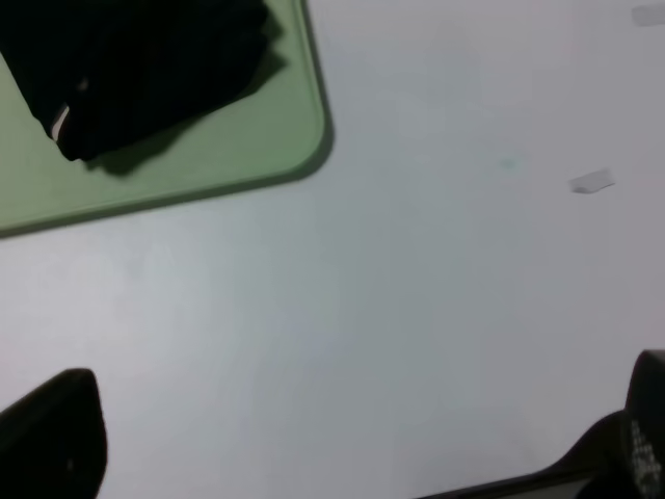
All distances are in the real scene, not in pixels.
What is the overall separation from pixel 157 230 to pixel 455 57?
0.226 metres

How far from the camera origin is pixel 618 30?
42.6 centimetres

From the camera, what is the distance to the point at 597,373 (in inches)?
14.94

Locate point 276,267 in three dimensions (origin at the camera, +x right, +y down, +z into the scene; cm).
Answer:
(-3.4, 1.4, 39.4)

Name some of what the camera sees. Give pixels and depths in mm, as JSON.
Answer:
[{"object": "tray", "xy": [240, 146], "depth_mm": 408}]

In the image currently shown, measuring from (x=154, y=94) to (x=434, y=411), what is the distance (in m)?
0.256

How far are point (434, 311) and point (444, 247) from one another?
40 millimetres

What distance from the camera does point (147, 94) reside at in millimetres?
390

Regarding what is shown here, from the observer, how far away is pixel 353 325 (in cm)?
38.6

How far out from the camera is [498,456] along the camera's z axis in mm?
369

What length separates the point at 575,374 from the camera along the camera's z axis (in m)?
0.379

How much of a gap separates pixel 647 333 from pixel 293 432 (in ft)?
0.724

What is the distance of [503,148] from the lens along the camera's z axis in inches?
16.13

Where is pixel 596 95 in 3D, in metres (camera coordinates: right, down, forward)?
(0.173, -0.099, 0.417)

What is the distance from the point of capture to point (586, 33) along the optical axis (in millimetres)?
426
